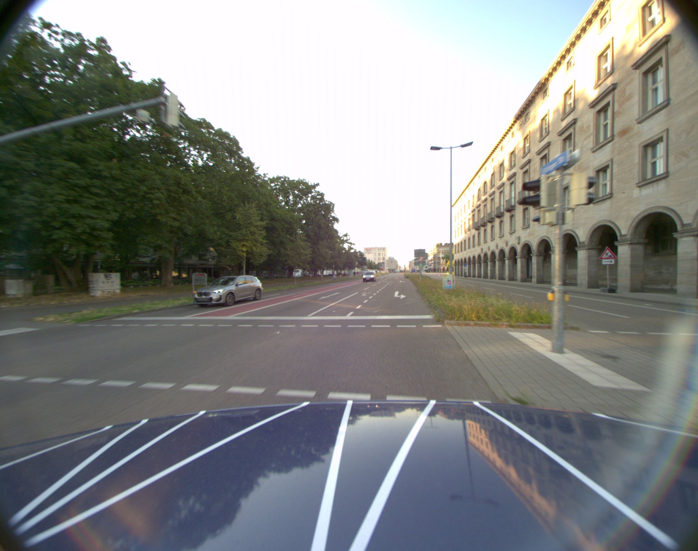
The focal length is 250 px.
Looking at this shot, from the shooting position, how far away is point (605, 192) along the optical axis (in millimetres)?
17913

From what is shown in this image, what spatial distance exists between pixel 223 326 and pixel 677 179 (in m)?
22.6

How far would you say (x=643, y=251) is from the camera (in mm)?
18154

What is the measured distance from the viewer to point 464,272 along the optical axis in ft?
192

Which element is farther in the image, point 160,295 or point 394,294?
point 160,295

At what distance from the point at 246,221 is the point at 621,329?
2196 cm

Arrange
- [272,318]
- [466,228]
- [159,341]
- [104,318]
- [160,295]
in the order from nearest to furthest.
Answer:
[159,341]
[272,318]
[104,318]
[160,295]
[466,228]

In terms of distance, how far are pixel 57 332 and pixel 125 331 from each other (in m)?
2.46

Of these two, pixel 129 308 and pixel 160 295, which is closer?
pixel 129 308

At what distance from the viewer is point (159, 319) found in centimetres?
1027

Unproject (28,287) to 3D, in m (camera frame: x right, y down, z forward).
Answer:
(-18.80, 0.55, 14.33)

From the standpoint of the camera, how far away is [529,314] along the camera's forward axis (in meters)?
7.32

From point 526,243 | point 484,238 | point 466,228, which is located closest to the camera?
point 526,243

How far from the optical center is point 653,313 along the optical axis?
9.27 metres

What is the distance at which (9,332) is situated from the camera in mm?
8282

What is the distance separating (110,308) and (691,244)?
2981 cm

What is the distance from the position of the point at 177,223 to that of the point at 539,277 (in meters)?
32.9

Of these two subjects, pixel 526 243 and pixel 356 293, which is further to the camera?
pixel 526 243

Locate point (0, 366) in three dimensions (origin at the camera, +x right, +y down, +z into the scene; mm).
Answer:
(-7290, 1834, 5102)

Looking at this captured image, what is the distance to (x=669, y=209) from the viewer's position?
513 inches

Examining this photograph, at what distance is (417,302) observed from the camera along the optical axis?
12.0 metres

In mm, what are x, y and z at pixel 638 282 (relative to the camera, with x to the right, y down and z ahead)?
(18013, 247, 15310)

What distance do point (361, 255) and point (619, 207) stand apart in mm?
54145
